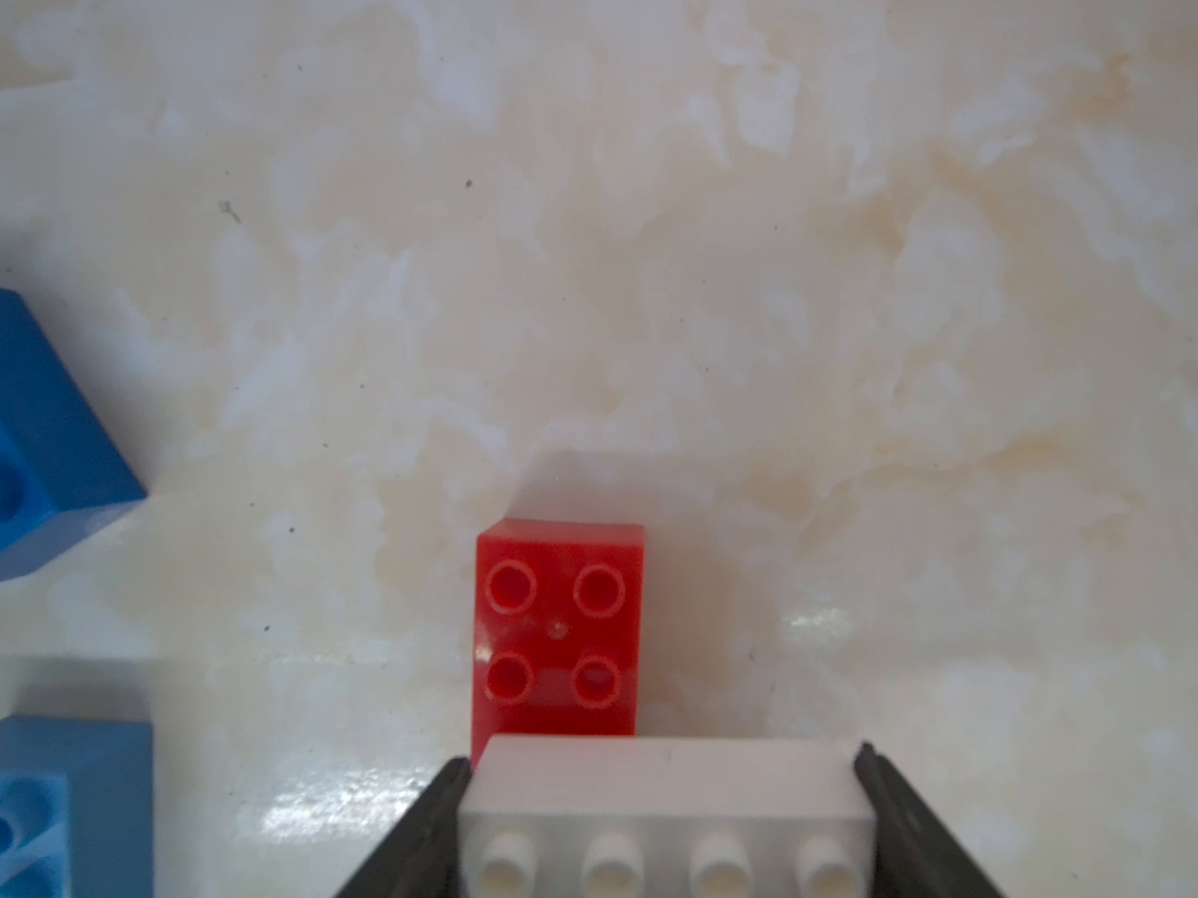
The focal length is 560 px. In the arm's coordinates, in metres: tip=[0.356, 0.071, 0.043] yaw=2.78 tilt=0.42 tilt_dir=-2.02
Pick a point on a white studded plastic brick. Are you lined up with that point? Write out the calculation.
White studded plastic brick: at (668, 865)
Going straight down, the gripper lands at: (668, 802)
Error right in the picture ≈ -0.001 m
Error up in the picture ≈ 0.003 m
Picture right, in the arm's axes = (cos(yaw), sin(yaw)) = (cos(2.78), sin(2.78)) = (-0.935, 0.354)
Picture up, in the arm's axes = (-sin(yaw), cos(yaw)) = (-0.354, -0.935)
Move = error right * picture right + error up * picture up = -0.001 * (-0.935, 0.354) + 0.003 * (-0.354, -0.935) = (0.000, -0.003) m
Target = tip + move = (0.356, 0.071) + (0.000, -0.003) = (0.356, 0.068) m
Distance to move = sqrt(0.000^2 + (-0.003)^2) = 0.003 m
Lined up (within 0.02 m)? 0.003 < 0.02, so yes
